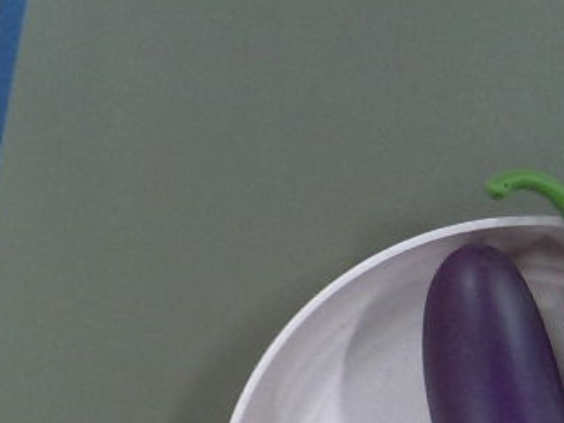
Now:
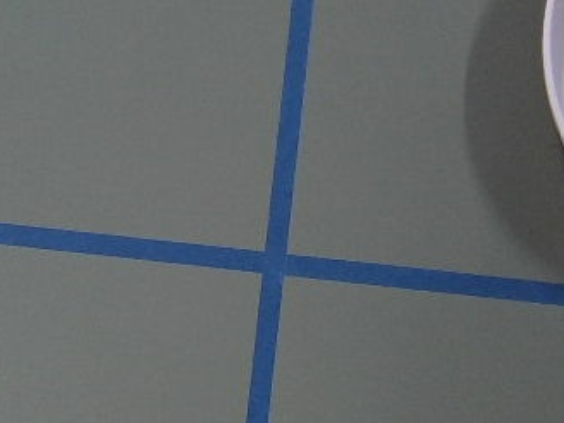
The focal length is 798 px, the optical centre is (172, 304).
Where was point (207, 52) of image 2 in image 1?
out of view
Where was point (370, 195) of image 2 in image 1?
out of view
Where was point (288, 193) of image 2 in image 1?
out of view
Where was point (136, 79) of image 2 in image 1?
out of view
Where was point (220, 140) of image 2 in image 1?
out of view
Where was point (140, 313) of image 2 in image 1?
out of view
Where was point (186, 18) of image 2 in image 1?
out of view
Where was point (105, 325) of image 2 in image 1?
out of view
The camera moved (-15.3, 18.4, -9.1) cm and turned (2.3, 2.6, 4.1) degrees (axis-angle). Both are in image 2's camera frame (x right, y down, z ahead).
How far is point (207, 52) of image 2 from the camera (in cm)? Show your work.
Same point in image 1: out of view, so can't triangulate
Depth by eye ≈ 37.5 cm
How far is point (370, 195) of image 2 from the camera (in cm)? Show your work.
Same point in image 1: out of view, so can't triangulate
Depth by eye ≈ 37.1 cm
